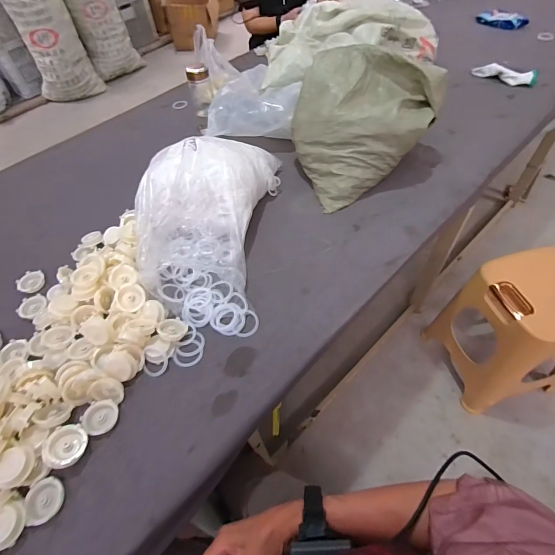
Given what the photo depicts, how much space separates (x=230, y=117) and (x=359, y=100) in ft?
1.333

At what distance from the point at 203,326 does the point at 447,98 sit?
1.134 metres

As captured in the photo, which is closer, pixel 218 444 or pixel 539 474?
pixel 218 444

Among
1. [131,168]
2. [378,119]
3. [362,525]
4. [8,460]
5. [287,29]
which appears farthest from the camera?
[131,168]

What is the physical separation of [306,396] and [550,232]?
144.9 centimetres

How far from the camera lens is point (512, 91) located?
118.0 centimetres

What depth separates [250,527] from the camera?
15.97 inches

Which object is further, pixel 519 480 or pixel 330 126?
pixel 519 480

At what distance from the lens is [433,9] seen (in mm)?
1692

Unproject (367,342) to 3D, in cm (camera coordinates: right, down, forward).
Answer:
(35.0, 26.0, 133.1)

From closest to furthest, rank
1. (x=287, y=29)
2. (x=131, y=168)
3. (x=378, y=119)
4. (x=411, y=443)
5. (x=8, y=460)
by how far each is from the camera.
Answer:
(x=8, y=460) → (x=378, y=119) → (x=287, y=29) → (x=411, y=443) → (x=131, y=168)

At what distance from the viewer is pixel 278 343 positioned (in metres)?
0.641

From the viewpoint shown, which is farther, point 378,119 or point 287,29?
point 287,29

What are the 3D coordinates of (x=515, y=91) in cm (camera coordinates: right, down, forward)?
(79.4, -62.2, 117.1)

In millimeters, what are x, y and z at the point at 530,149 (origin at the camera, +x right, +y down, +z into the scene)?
(1333, -670, 1840)

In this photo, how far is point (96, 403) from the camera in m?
0.576

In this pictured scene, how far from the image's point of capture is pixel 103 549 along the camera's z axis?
1.475ft

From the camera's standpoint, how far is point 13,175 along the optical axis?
1.074m

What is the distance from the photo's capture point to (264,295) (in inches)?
27.92

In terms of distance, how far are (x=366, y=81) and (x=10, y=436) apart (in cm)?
100.9

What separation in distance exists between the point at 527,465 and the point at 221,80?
5.443ft

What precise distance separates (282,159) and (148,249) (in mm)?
487

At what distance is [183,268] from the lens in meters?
0.755
